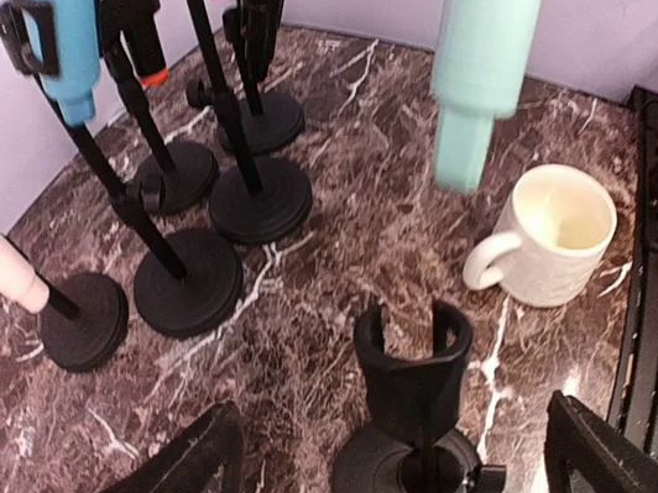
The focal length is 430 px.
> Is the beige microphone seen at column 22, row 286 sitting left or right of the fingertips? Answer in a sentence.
I'm going with left.
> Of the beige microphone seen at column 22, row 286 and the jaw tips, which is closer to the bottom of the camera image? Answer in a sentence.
The jaw tips are closer to the bottom edge than the beige microphone seen at column 22, row 286.
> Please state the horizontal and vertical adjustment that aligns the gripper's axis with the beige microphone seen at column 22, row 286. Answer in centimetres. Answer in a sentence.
You'd move 25.5 cm left and 5.4 cm down.
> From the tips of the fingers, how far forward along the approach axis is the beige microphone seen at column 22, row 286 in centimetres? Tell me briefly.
10.9 cm ahead.
